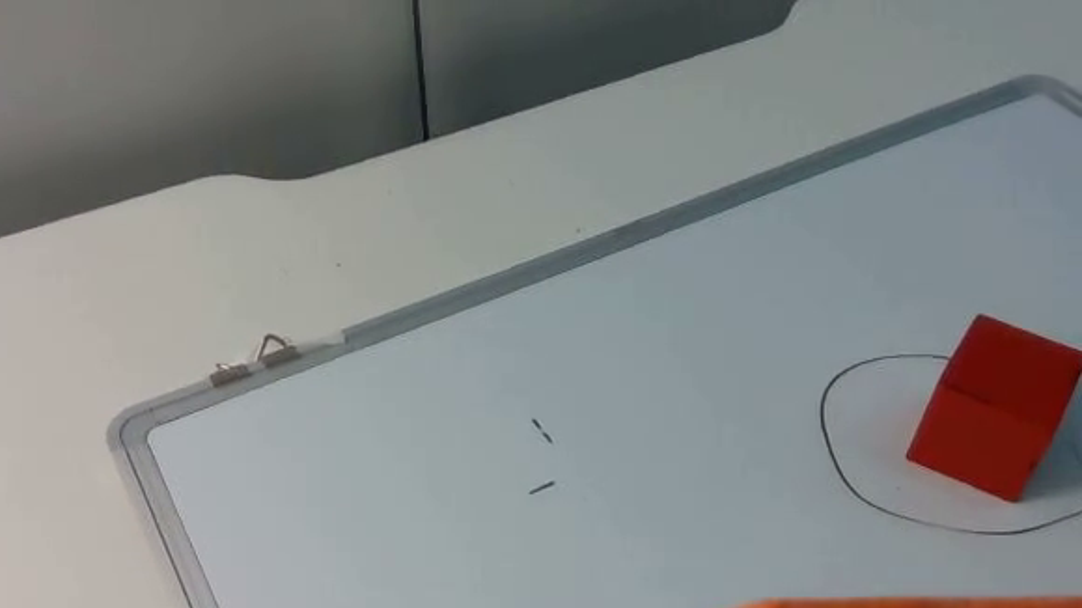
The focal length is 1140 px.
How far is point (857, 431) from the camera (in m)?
0.531
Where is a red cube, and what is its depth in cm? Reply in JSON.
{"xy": [1010, 381], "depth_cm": 47.4}
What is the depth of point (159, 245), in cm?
65.3
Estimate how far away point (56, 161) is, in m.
0.695
